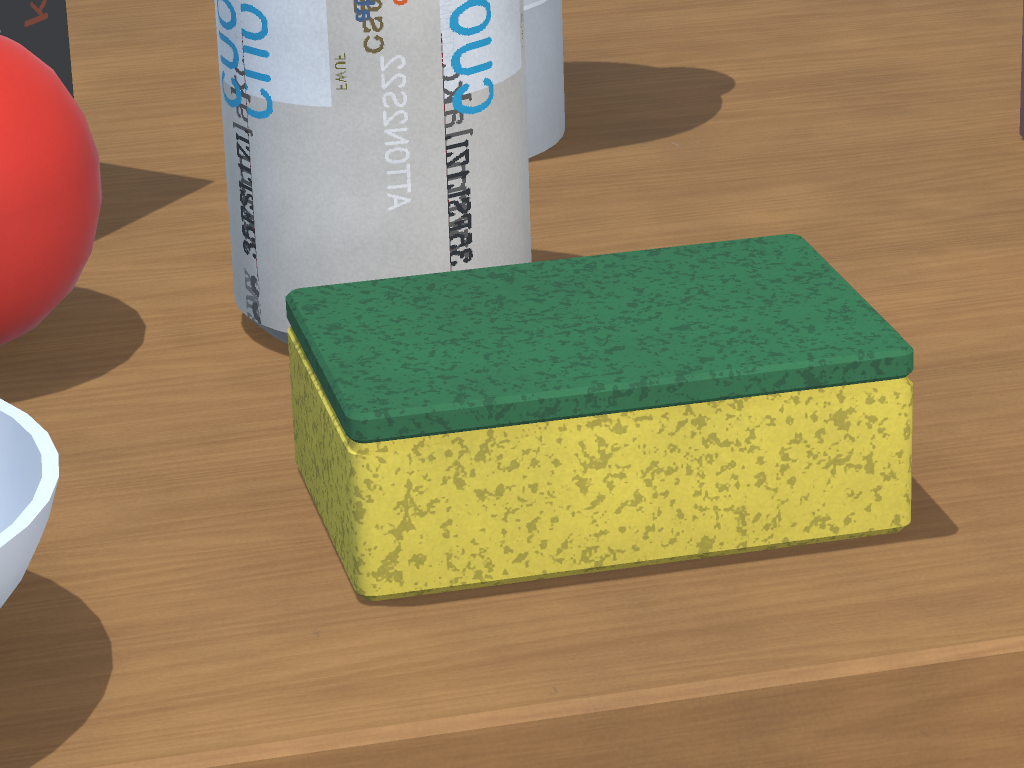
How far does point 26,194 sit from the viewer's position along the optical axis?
70.2cm

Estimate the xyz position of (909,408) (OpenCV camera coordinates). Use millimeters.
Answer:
(76, 5, 624)

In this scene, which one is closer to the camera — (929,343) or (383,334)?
(383,334)

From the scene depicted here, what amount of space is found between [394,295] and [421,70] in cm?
6.8

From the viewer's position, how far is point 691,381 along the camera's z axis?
61.0cm

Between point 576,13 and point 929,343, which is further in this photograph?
point 576,13

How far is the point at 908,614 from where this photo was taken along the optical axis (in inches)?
23.66

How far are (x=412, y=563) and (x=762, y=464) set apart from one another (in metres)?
0.069

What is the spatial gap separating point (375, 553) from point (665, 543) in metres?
0.056

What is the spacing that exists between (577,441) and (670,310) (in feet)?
0.150

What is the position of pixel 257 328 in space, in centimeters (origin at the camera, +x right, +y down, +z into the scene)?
(-5.8, -1.3, 74.9)

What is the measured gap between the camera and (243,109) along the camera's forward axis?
2.352 feet

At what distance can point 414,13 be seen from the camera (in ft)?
2.284

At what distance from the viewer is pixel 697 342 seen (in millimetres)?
626

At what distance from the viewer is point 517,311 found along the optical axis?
644 mm

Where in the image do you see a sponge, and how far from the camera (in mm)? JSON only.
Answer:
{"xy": [597, 414], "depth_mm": 609}

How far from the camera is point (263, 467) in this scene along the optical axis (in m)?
0.674

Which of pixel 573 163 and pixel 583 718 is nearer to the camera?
pixel 583 718
